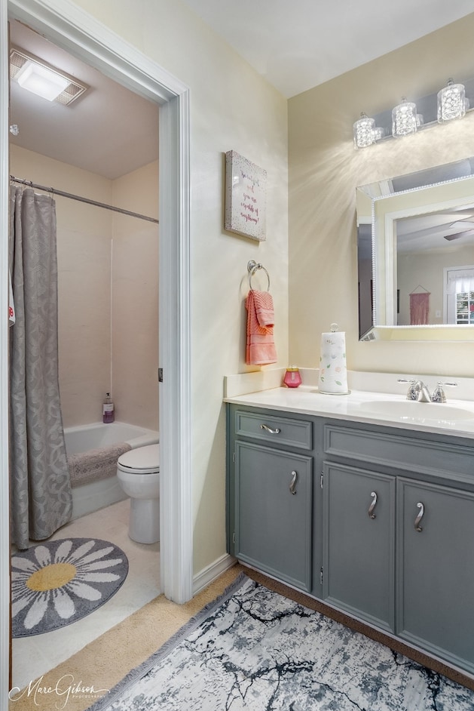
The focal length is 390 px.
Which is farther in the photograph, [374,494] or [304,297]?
[304,297]

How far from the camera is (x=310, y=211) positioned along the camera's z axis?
7.29ft

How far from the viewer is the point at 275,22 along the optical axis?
1.74 m

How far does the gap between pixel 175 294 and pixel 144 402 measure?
68.2 inches

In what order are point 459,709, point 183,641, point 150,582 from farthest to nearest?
point 150,582
point 183,641
point 459,709

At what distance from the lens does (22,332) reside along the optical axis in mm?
2131

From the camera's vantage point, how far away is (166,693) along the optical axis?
1.23 metres

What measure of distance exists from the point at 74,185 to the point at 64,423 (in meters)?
1.89

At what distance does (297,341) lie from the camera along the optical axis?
2308mm

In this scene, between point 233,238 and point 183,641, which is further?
point 233,238

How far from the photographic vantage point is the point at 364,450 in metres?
1.43

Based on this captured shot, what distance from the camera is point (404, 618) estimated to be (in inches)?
53.1

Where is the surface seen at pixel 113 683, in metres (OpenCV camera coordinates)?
(-0.40, 1.07, 1.26)

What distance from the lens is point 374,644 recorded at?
1.43 meters

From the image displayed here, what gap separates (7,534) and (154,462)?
1.05 m

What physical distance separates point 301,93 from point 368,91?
0.43 metres

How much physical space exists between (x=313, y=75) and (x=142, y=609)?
2741 mm

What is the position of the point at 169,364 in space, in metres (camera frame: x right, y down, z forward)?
(-0.28, 0.04, 1.63)

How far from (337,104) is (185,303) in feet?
4.81

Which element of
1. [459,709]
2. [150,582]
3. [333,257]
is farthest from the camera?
[333,257]

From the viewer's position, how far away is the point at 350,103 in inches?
81.1

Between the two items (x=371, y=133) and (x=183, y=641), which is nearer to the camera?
(x=183, y=641)

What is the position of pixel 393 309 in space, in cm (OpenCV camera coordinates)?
(78, -23, 192)
